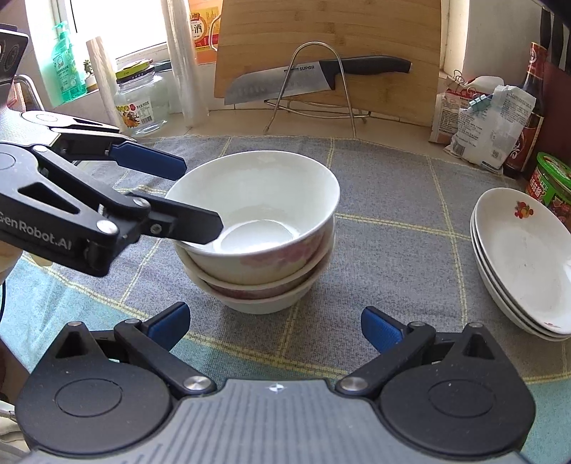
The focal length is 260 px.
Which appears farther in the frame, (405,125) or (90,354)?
(405,125)

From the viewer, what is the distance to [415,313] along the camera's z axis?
19.0 centimetres

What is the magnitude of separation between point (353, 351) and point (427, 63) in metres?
0.379

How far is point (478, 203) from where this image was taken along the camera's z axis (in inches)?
7.96

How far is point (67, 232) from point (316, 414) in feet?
0.290

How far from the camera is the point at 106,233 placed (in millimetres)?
75

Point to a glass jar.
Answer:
(143, 104)

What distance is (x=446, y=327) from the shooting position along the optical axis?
178mm

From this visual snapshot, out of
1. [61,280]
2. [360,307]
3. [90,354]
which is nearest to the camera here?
[90,354]

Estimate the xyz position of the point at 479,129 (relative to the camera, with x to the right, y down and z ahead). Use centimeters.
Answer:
(31.1, -17.6, 28.7)

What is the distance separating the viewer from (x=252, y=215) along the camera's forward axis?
0.207m

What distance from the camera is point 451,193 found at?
281 millimetres

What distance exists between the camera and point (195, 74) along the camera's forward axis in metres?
0.386

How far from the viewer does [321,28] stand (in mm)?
293

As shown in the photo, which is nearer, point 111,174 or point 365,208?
point 365,208

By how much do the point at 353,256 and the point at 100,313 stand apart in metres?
0.245

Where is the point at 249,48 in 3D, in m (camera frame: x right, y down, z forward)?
(-0.042, -0.314, 0.340)

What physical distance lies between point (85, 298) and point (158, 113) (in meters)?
0.397
